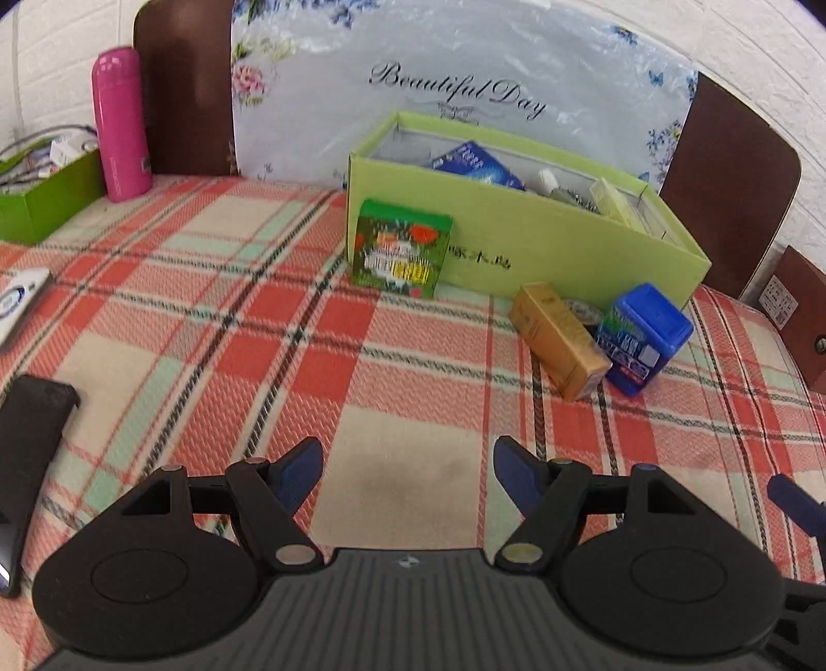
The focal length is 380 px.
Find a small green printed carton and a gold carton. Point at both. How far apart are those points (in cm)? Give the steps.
Small green printed carton: at (399, 248), depth ≈ 24.5 cm
Gold carton: at (560, 337), depth ≈ 22.6 cm
Gap in the image plane ≈ 11.6 cm
Depth gap = 24.5 − 22.6 = 1.9 cm
Total distance = √(gap in the image plane² + depth gap²) = √(11.6² + 1.9²) = 11.8 cm
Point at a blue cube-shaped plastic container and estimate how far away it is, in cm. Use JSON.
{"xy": [642, 342], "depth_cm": 21.5}
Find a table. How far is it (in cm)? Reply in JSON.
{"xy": [413, 402], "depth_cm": 21.5}
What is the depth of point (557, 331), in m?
0.229
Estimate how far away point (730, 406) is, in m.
0.250
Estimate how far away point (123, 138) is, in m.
0.301
